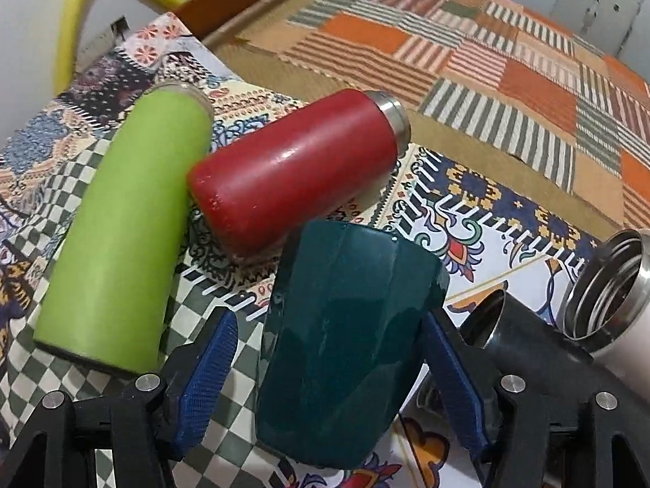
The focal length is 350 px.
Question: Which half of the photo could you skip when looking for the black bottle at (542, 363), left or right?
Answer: left

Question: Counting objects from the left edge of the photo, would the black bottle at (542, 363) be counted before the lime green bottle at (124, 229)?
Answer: no

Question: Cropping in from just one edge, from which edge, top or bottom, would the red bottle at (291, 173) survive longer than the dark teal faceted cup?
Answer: bottom

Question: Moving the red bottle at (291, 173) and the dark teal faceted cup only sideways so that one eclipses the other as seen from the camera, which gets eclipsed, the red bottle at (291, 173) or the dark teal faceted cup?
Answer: the red bottle

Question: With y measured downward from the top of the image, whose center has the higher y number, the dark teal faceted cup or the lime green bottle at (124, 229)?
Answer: the dark teal faceted cup

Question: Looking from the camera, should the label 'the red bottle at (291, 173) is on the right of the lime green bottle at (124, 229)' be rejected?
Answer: no

